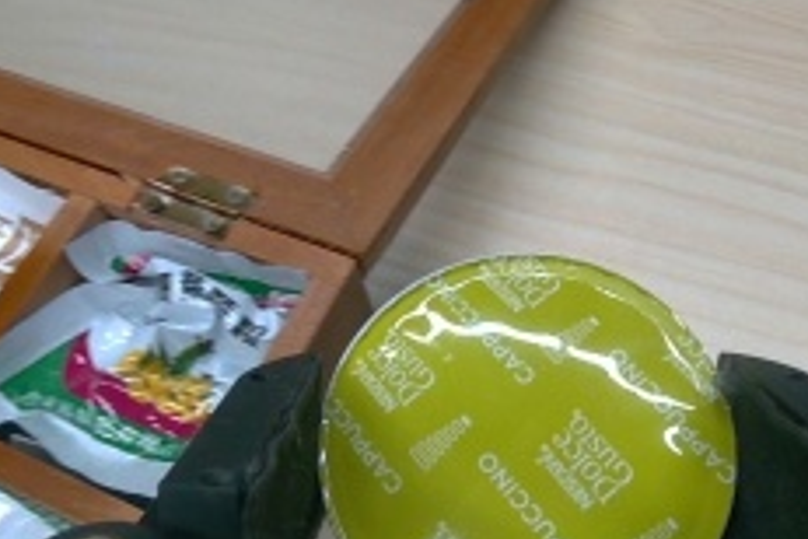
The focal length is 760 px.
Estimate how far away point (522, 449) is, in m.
0.087
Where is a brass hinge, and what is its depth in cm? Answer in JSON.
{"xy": [187, 197], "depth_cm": 17.0}
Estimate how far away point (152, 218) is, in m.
0.169
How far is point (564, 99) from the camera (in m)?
0.241
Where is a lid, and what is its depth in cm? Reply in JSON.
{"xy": [529, 432], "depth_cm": 8.7}
